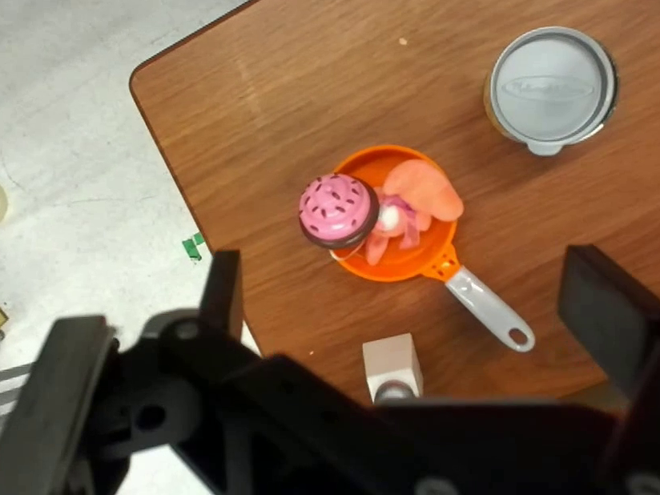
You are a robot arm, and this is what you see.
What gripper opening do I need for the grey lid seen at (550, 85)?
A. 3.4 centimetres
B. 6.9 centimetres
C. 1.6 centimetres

B

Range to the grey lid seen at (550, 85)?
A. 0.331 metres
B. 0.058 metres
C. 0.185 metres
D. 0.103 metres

A

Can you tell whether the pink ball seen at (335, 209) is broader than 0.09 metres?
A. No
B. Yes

A

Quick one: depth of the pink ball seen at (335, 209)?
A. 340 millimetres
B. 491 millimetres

A

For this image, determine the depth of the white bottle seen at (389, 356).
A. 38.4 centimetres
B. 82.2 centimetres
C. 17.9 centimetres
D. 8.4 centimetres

A

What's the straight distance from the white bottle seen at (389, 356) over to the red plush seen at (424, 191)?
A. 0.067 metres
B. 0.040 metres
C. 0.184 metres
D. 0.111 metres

D

